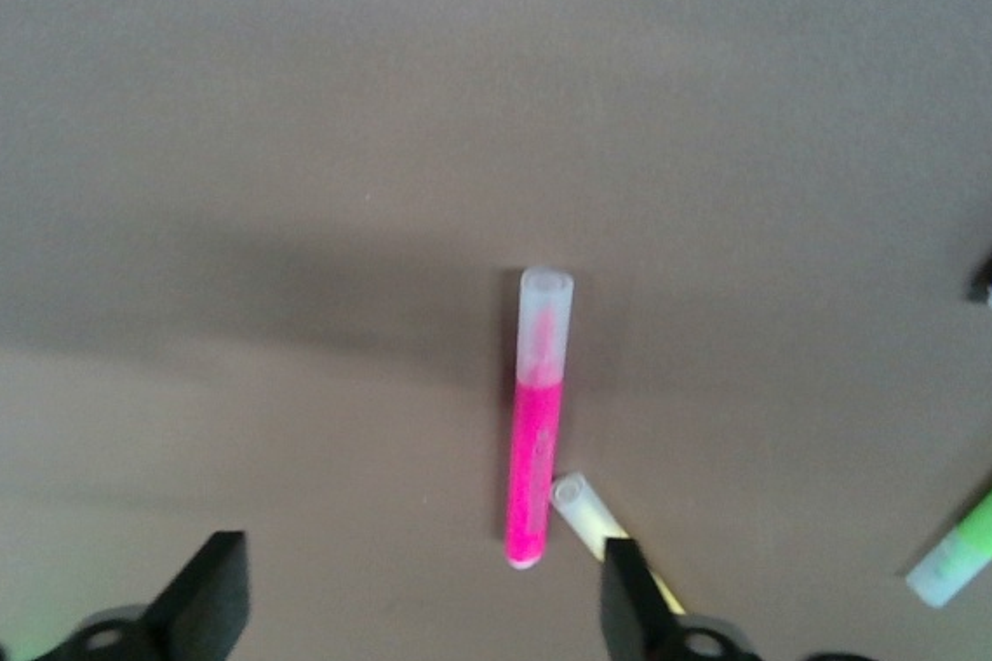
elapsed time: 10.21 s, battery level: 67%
1. If the hand keeps moving straight where it points, how far until the fingertips are level with the yellow marker seen at (x=587, y=515) (m)? Digits only.
0.099
2. The yellow marker seen at (x=587, y=515): left or right of the hand?
right
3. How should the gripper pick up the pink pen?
It should close its fingers gently across the narrow width of the barrel, near the middle, taking care not to knock the yellow pen beside its lower end.
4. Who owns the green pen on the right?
I can't tell from the photo who owns it.
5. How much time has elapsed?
The elapsed time is 10.21 s.
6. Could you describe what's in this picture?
A bright pink highlighter-like pen with a translucent cap lies on a plain grey-brown surface, with a yellow one and a green one nearby and black gripper fingers at the bottom edge.
